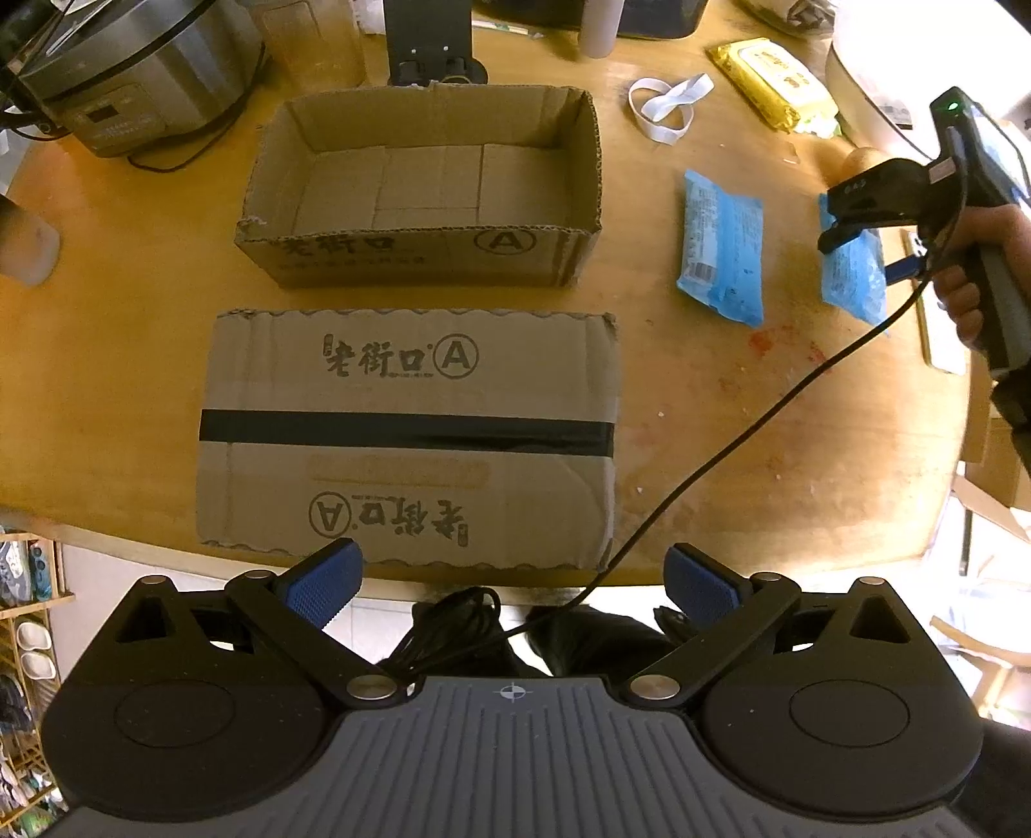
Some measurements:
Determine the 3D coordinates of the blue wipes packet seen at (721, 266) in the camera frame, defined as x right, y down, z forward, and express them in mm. (154, -123, 311)
